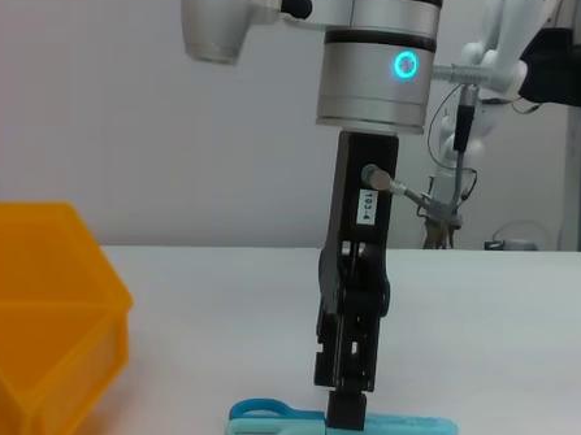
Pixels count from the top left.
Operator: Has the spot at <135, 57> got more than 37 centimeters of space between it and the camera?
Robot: Yes
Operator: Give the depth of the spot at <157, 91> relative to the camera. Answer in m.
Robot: 0.777 meters
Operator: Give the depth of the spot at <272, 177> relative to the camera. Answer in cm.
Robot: 78.6 centimeters
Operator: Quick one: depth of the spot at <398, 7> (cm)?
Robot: 34.0 centimeters
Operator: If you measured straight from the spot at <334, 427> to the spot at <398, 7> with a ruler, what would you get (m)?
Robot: 0.209 meters
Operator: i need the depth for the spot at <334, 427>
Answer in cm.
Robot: 40.7 centimeters
